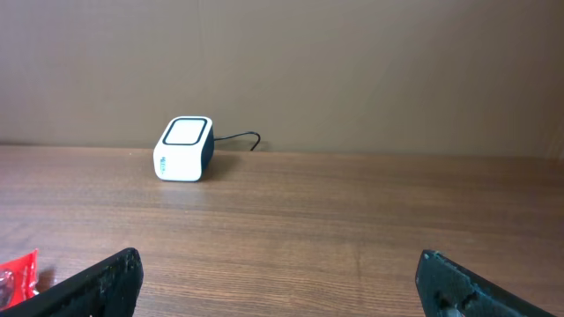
(1) In the actual world, the surface at (444,51) is how far from the surface at (259,283)? Round it.
Solution: 20 inches.
(2) Depth of the surface at (451,19) from the viewer? Round it.
Solution: 20 inches.
(3) What is the depth value of the surface at (226,119)? Round it.
Solution: 25 inches.
(4) Is the surface at (339,285) farther from the camera than the surface at (444,51), or is it the other way around?
Solution: The surface at (444,51).
(5) How far apart are the surface at (451,19) and the surface at (63,154) in real space, point to point? Round it.
Solution: 33 inches.
(6) The surface at (63,154) nearer to the lens than the surface at (259,283)? Return a boolean.
Solution: False
(7) Between the surface at (339,285) and the surface at (190,47), what's the distance? Round it.
Solution: 20 inches.
(8) From this vantage point, how far off is the surface at (190,47)? Round it.
Solution: 23 inches.
